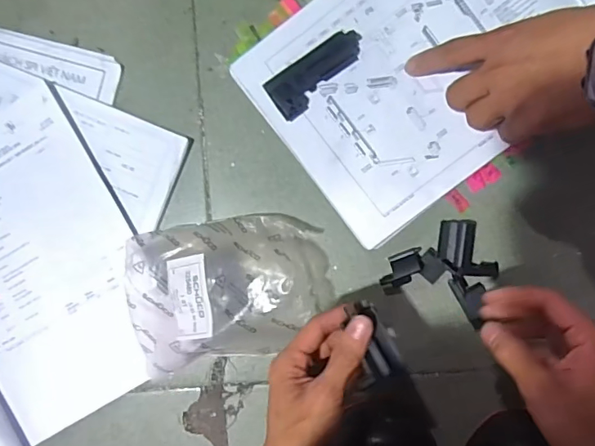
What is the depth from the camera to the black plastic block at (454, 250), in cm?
45.2
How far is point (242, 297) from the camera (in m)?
0.40
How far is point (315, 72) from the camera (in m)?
0.43
